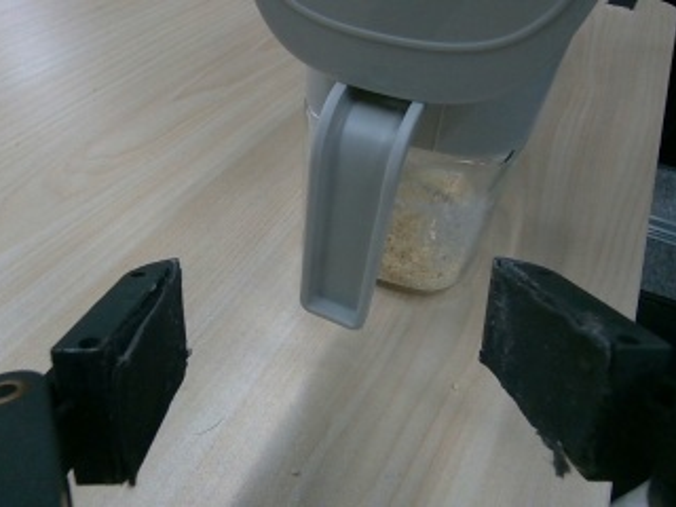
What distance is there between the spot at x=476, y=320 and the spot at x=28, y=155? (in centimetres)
23.5

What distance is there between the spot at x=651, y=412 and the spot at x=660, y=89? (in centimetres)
32.7

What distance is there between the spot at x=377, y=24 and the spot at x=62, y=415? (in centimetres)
9.4

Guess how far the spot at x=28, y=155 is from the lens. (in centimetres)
22.9

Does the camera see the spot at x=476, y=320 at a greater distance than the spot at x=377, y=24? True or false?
True.

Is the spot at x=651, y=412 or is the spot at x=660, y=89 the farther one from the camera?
spot at x=660, y=89

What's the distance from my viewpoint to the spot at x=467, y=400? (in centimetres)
15.9

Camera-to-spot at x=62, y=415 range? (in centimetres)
6.1

